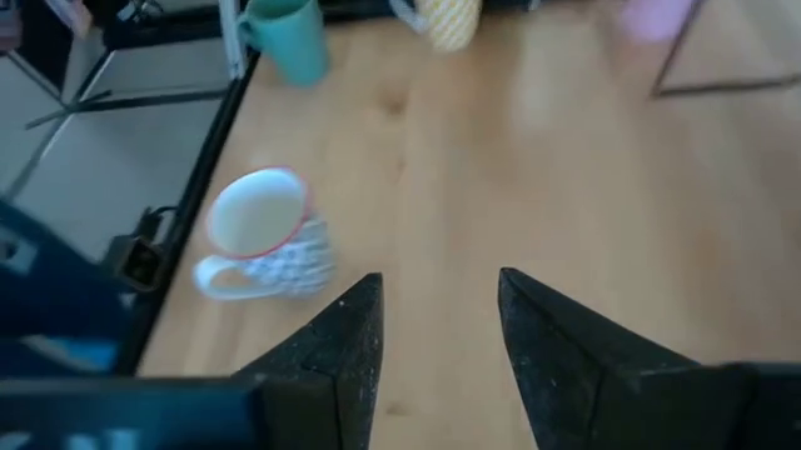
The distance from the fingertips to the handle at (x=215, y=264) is 256 millimeters.
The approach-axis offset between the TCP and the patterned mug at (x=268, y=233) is 215 millimeters.
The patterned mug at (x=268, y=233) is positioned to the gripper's left.
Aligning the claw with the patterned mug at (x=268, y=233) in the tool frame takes 119 millimeters to the left and 68 millimeters down.
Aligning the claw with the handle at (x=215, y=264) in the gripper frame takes 153 millimeters to the left and 83 millimeters down.
